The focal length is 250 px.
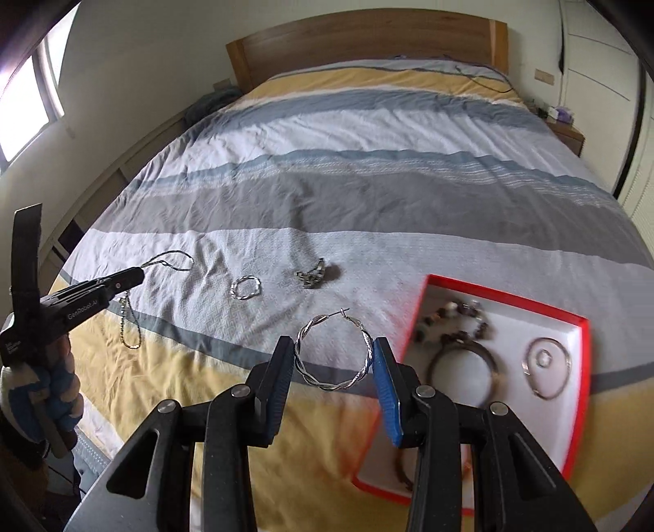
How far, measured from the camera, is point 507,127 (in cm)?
55.5

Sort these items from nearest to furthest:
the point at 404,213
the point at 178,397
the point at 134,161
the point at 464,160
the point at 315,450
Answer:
1. the point at 315,450
2. the point at 178,397
3. the point at 404,213
4. the point at 464,160
5. the point at 134,161

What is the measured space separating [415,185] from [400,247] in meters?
0.148

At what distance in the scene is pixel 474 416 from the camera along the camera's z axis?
6.4cm

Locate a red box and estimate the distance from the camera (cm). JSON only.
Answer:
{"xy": [507, 298], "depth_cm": 21.0}

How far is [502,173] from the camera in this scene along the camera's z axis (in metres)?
0.372

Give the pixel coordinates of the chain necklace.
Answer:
(130, 327)

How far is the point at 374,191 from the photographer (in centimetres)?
38.7

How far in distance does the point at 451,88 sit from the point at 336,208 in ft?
3.480

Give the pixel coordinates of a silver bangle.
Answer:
(548, 370)

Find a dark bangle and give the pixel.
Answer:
(462, 368)

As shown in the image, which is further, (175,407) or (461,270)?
(461,270)

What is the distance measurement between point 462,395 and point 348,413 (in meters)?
0.111

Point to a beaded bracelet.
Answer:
[450,323]

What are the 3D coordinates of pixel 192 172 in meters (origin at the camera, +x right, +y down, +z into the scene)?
(-0.424, -0.323, 0.627)

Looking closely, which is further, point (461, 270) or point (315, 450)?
point (461, 270)

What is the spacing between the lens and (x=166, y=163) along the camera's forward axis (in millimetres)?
765

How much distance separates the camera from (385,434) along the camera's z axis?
191 millimetres

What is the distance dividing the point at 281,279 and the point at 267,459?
213 mm

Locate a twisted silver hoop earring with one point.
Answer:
(327, 383)

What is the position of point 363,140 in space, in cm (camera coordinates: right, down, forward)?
(7.1, -32.5, 52.5)

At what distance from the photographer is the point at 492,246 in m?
0.279

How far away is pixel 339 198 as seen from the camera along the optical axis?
391mm
